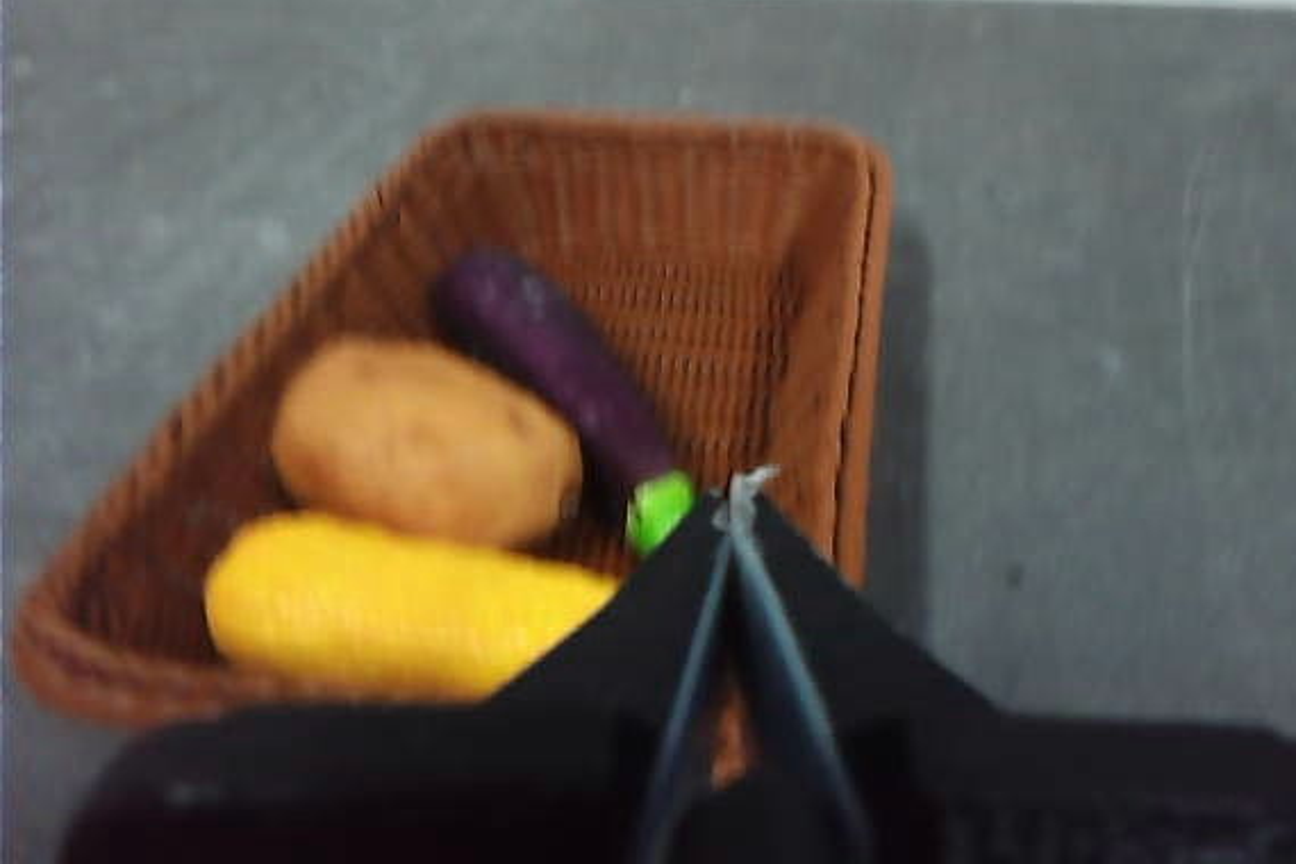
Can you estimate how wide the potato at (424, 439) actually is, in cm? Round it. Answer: 5 centimetres
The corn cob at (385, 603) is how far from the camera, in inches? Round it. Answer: 10 inches
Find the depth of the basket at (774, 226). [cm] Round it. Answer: 43 centimetres
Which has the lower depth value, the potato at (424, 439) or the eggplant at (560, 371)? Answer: the potato
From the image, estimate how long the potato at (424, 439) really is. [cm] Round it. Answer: 9 centimetres
